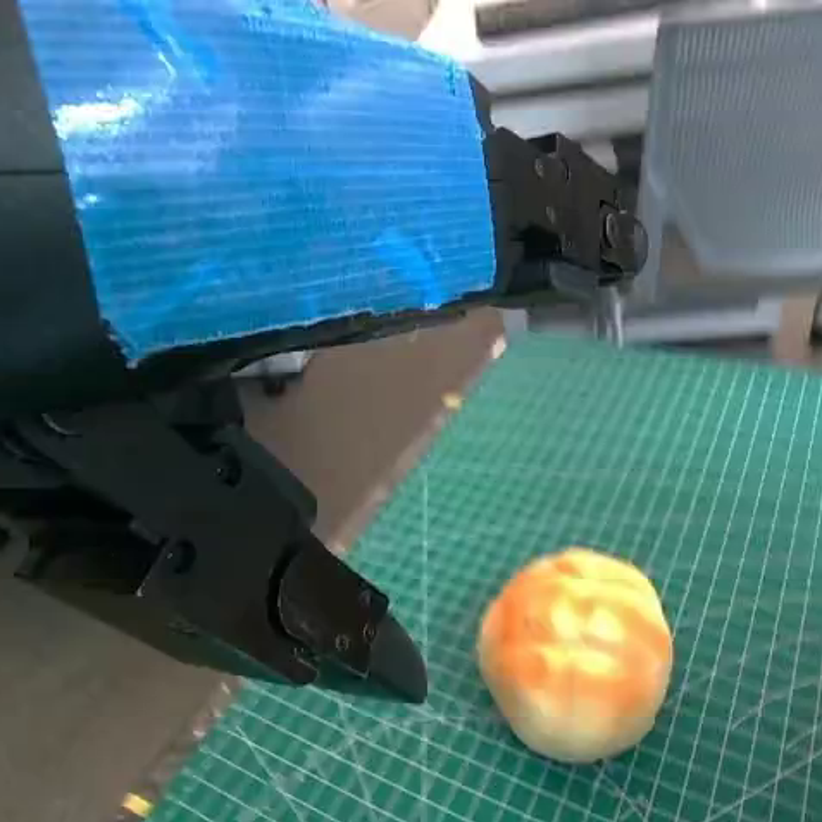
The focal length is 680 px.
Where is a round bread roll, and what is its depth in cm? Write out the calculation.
Location: (574, 641)
Edges: (534, 561), (624, 749)
Apparent size = sqrt((624 - 534)^2 + (749 - 561)^2) = 208 px
Actual size ≈ 7.5 cm
Distance = focal length * actual size / apparent size = 680 * 7.5 / 208 = 24.5 cm
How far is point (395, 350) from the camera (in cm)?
172.0
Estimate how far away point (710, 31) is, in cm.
73.6
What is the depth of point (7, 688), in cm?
115.7
